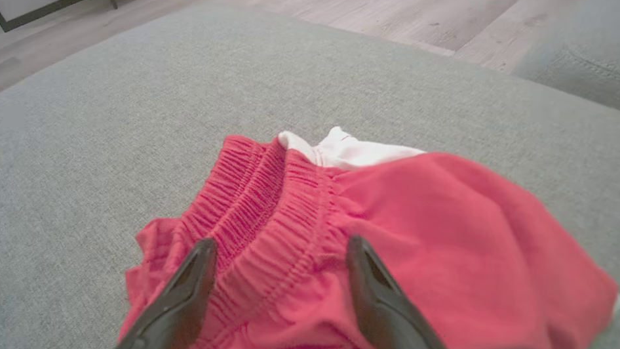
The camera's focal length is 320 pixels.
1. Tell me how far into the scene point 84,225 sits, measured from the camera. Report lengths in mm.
179 mm
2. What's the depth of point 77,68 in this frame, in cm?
34.7 cm
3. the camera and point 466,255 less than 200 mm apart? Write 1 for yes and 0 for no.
1
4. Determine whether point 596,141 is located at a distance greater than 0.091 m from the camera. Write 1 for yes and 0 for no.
1
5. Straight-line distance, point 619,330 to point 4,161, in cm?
38.9 cm
